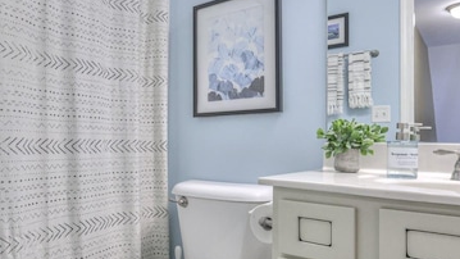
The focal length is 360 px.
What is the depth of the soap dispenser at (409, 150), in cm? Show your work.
Edges: (413, 122), (396, 178)
Actual size ≈ 17.7 cm
Size in the image = √((413 − 396)² + (178 − 122)²) = 59 px
Distance = focal length × actual size / size in the image = 360 × 17.7 / 59 = 108.0 cm
